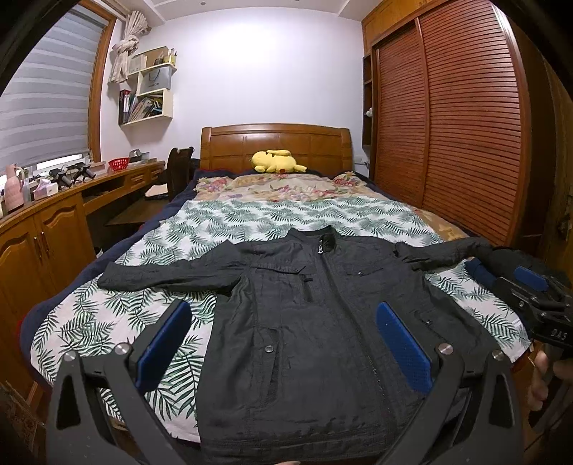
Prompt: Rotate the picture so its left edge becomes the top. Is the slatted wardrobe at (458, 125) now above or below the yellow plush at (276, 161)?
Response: below

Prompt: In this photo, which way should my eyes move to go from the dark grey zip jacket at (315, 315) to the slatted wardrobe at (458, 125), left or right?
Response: right

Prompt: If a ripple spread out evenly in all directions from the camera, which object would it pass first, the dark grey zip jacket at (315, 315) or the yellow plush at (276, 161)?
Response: the dark grey zip jacket

